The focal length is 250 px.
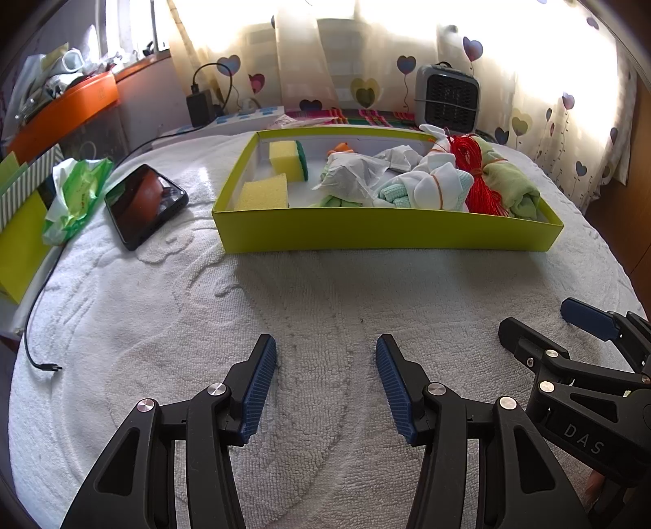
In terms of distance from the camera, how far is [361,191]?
155 millimetres

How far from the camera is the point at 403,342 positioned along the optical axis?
0.124 metres

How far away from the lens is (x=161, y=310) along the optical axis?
0.136 m

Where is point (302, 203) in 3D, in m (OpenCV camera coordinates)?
(-0.017, -0.057, 0.190)

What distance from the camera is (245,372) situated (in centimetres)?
8.6

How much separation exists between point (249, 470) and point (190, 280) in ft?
0.396

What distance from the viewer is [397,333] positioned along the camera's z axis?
5.01 inches

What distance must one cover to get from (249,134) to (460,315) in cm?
35.2

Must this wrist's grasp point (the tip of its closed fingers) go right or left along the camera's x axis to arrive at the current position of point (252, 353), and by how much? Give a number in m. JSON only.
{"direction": "left", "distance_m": 0.030}

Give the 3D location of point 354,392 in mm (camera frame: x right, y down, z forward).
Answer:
(14, 54, 109)

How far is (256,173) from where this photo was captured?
0.735ft

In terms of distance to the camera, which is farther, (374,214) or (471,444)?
(374,214)

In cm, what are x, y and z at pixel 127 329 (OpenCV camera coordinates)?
(-13.0, 3.5, 12.5)

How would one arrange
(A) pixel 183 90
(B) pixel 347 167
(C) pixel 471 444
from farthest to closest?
(A) pixel 183 90, (B) pixel 347 167, (C) pixel 471 444

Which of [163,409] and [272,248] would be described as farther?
[272,248]

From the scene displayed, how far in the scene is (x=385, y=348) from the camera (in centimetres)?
10.3

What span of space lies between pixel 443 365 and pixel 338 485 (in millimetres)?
79

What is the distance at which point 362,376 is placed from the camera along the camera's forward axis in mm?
114

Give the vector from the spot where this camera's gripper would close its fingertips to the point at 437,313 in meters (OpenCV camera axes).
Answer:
(0.066, -0.014, 0.004)

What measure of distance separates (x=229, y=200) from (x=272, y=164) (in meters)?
0.055

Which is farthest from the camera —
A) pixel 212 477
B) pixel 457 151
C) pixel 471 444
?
pixel 457 151

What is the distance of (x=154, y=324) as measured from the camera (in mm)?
129

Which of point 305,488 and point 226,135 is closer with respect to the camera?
point 305,488

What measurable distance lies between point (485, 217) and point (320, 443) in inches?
6.30

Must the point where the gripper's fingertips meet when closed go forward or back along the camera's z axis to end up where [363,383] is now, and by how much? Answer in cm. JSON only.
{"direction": "back", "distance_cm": 1.9}

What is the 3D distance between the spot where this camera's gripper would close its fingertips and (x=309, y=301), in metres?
0.025

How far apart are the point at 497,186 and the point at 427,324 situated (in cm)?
14.9
